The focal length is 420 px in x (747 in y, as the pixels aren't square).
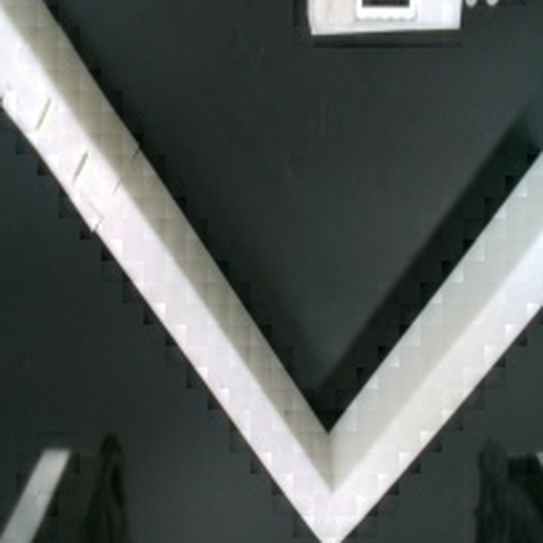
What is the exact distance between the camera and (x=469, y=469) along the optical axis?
0.902 feet

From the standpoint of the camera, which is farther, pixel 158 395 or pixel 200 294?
pixel 158 395

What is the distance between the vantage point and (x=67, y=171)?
196 mm

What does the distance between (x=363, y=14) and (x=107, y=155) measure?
122mm

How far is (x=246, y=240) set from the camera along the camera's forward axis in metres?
0.238

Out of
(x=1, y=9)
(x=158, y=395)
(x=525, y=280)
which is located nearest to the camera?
(x=1, y=9)

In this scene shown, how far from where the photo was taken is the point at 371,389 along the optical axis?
0.252 meters

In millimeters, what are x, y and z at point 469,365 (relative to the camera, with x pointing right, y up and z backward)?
(103, -28, -219)

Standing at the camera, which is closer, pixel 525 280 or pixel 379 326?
pixel 525 280

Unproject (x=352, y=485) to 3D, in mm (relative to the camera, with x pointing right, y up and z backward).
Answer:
(46, -68, -240)

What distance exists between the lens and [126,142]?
8.51 inches

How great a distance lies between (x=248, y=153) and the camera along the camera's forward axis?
0.737 feet

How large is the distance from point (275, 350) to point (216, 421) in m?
0.049

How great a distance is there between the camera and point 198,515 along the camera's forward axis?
0.291 meters

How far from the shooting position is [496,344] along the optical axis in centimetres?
21.5

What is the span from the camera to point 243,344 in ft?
0.749

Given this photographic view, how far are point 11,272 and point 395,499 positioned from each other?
0.824 feet

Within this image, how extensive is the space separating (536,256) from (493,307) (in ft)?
0.077

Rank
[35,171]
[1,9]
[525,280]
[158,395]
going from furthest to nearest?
[158,395]
[35,171]
[525,280]
[1,9]

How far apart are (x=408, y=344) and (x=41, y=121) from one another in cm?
20.0

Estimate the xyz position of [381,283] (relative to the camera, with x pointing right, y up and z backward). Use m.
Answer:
(0.064, -0.004, -0.242)

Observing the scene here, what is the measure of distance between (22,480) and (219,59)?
0.212 metres

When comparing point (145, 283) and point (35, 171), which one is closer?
point (145, 283)
